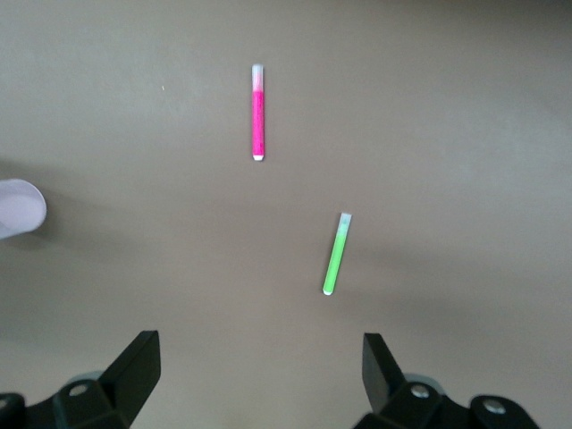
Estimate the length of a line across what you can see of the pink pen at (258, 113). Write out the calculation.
Physical size ≈ 13.5 cm
Edges: (258, 64), (258, 160)
Size in the image = 160 − 64 = 96 px
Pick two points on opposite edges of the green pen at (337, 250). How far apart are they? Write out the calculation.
Physical size ≈ 13.1 cm
Edges: (327, 294), (346, 214)
Size in the image = √((346 − 327)² + (294 − 214)²) = 82 px
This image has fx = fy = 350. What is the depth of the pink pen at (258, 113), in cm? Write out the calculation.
Depth = focal length × physical size / size in the image = 350 × 13.5 / 96 = 49.2 cm
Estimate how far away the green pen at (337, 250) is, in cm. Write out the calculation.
Depth = focal length × physical size / size in the image = 350 × 13.1 / 82 = 55.9 cm
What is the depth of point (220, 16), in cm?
48.7
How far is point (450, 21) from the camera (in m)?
0.48
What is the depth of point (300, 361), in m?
0.58
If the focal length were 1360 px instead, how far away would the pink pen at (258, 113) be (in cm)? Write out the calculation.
Depth = focal length × physical size / size in the image = 1360 × 13.5 / 96 = 191.2 cm
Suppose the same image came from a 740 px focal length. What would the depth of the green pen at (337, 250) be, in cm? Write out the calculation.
Depth = focal length × physical size / size in the image = 740 × 13.1 / 82 = 118.2 cm
